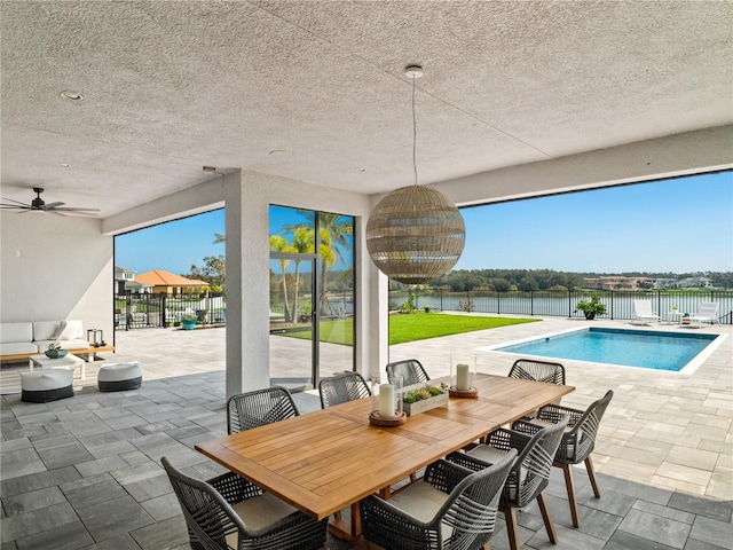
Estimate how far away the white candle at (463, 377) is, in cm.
309.8
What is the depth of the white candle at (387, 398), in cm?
250.4
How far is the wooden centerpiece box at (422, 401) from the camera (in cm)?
271.5
